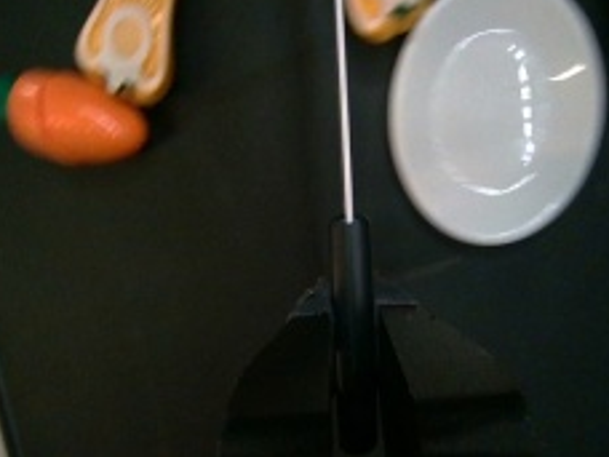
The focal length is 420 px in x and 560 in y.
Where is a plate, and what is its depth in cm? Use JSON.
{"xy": [511, 108], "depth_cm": 21.4}
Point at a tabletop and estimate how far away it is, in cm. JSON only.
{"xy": [177, 311], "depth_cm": 25.6}
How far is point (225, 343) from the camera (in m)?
0.254
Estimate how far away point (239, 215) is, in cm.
24.6
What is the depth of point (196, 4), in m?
0.238
